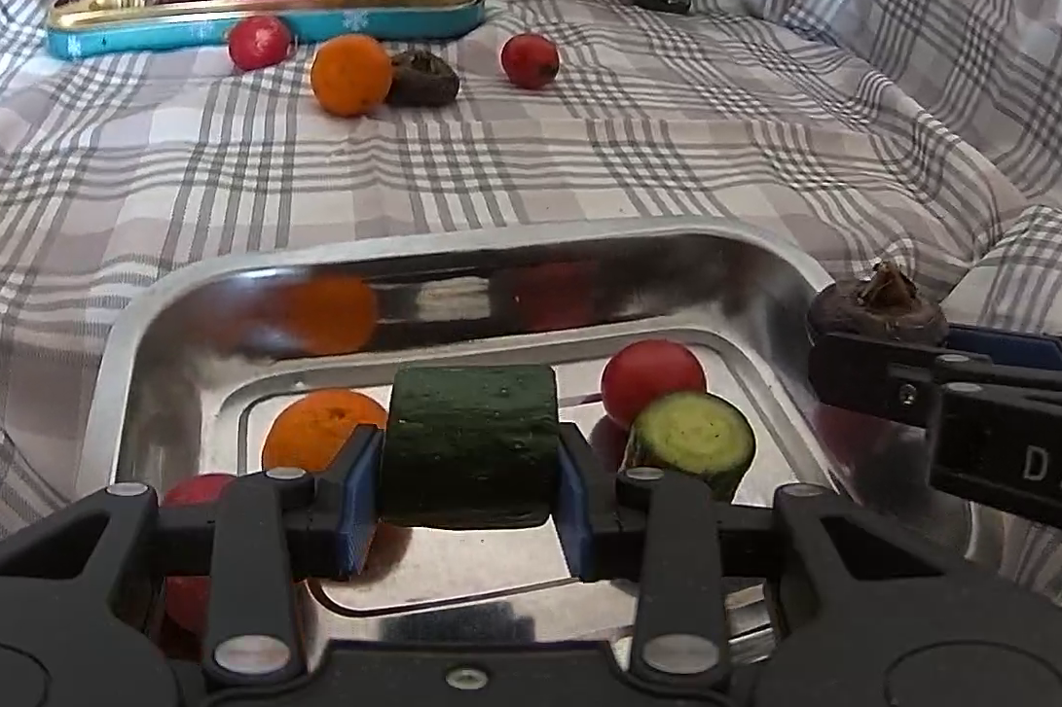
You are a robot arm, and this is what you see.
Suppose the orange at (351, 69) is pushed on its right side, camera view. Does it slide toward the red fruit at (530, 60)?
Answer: no
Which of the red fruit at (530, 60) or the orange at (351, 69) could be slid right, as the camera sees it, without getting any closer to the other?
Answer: the red fruit
